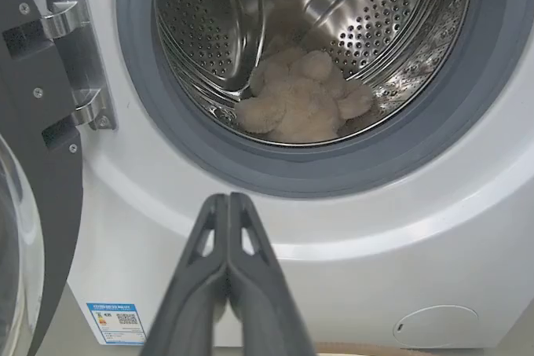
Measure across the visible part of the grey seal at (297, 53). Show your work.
Actual size ≈ 33.4 cm
Edges: (122, 53), (521, 53)
Apparent size = 521 - 122 = 399 px
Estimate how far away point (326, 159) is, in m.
0.439
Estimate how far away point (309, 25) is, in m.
0.663
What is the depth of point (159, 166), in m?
0.402
